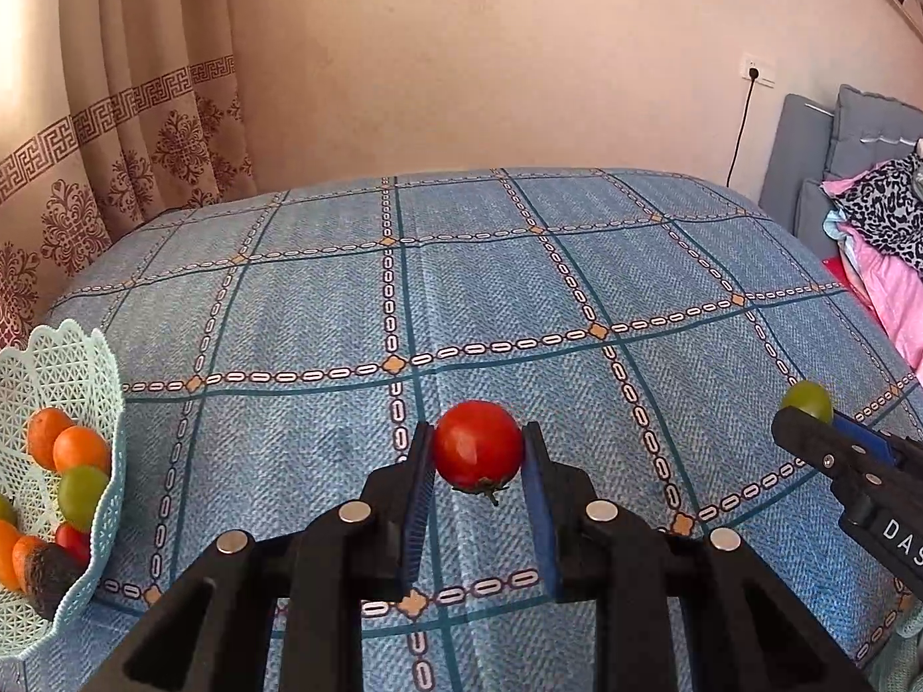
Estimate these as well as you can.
Looking at this photo, what's the depth of the green tomato at (807, 399)?
=> around 134 mm
How wide does the red tomato at (477, 442) measure?
=> around 25 mm
Please determine how far apart the blue patterned bedspread at (545, 270) and the red tomato at (477, 442) are.
=> around 204 mm
Looking at this photo, what's the depth of the red tomato at (477, 442)?
=> around 106 mm
